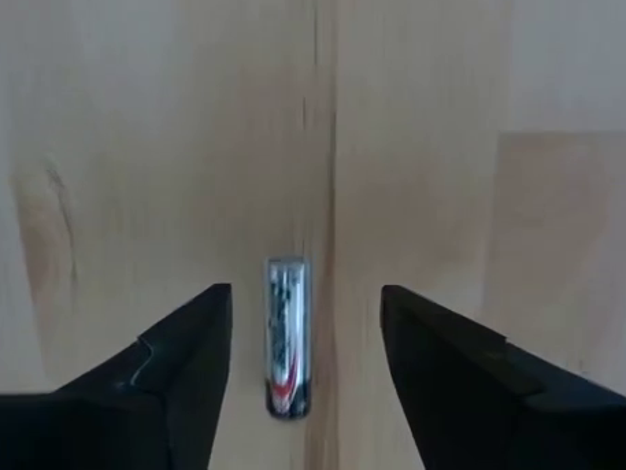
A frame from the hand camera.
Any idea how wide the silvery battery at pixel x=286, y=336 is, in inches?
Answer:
0.5
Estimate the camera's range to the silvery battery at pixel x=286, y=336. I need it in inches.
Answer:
5.0
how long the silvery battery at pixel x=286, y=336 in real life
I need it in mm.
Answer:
49
